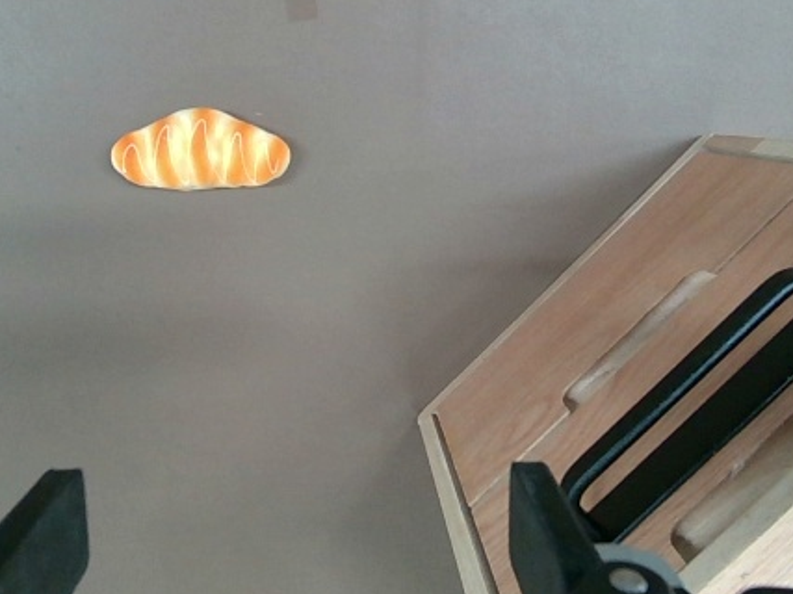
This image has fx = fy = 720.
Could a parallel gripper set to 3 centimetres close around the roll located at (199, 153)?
Nope.
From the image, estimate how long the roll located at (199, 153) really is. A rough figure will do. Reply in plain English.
In the real world, the longest dimension of the roll located at (199, 153) is about 5 inches.
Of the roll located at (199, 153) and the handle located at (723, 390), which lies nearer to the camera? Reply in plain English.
Out of the roll located at (199, 153) and the handle located at (723, 390), closest to the camera is the handle.
